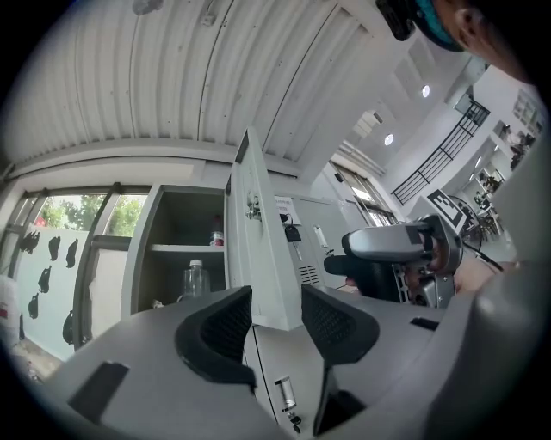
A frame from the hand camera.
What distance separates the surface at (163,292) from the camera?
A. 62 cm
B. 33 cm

B

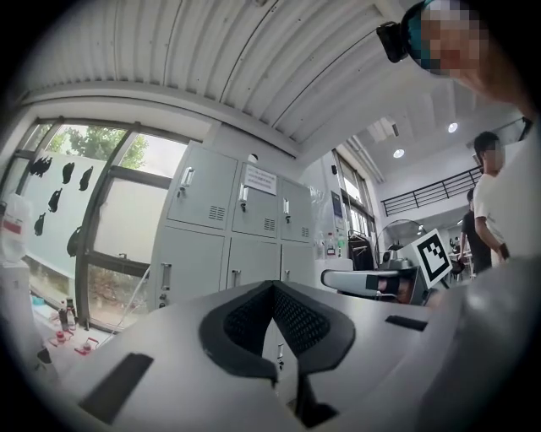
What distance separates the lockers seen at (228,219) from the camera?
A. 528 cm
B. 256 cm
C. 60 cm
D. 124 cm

C

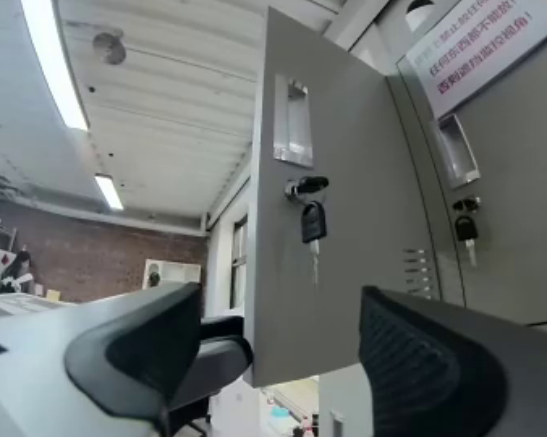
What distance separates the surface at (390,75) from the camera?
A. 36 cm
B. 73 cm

A

